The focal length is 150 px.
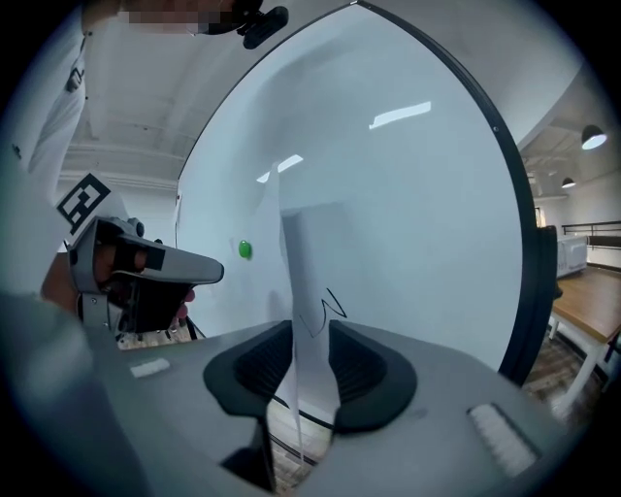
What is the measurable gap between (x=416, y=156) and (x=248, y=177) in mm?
243

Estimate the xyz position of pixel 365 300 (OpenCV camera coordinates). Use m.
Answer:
(0.054, 0.053, 0.138)

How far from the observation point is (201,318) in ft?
1.52

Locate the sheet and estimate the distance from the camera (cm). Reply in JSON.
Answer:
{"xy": [275, 238], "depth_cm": 20.0}

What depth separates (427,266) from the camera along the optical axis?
106 mm

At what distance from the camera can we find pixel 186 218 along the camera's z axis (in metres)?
0.49

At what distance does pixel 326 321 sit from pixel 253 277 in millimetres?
141

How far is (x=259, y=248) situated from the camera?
0.22 m

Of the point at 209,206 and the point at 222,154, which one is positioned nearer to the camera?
the point at 222,154

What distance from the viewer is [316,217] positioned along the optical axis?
0.16m

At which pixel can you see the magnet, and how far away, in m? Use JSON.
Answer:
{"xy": [245, 249], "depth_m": 0.228}

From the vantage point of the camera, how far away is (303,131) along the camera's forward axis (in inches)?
6.47

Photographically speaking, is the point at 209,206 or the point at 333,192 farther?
the point at 209,206

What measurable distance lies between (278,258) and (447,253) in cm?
18.8

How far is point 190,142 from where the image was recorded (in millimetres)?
2110

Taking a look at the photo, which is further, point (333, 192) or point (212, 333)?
point (212, 333)

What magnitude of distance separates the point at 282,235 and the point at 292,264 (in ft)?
0.13

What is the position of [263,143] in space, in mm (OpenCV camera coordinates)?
(-79, -173, 207)

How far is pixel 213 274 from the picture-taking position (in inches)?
4.86
